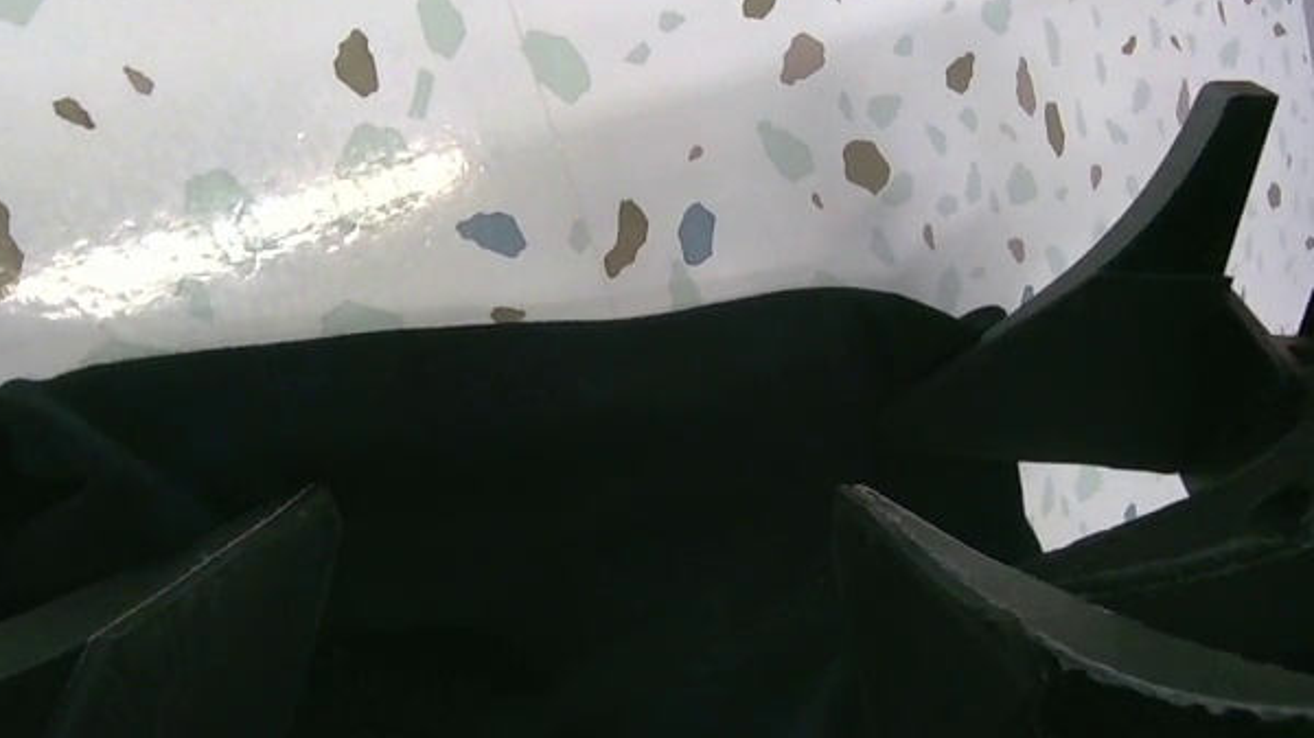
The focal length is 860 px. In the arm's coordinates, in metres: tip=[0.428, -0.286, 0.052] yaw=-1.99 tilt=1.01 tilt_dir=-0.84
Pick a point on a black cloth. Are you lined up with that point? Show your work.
Black cloth: at (570, 421)
Where the gripper would land, going straight down: (507, 488)
Gap right in the picture: about 0.014 m
Gap up in the picture: about 0.013 m
Picture right, in the arm's axes = (cos(yaw), sin(yaw)) = (cos(-1.99), sin(-1.99)) = (-0.407, -0.913)
Picture up, in the arm's axes = (-sin(yaw), cos(yaw)) = (0.913, -0.407)
Move = gap right * picture right + gap up * picture up = 0.014 * (-0.407, -0.913) + 0.013 * (0.913, -0.407) = (0.006, -0.018) m
New position = tip + move = (0.428, -0.286) + (0.006, -0.018) = (0.434, -0.304) m
Length of the move = sqrt(0.006^2 + (-0.018)^2) = 0.019 m
Lined up (within 0.02 m)? 0.019 < 0.02, so yes
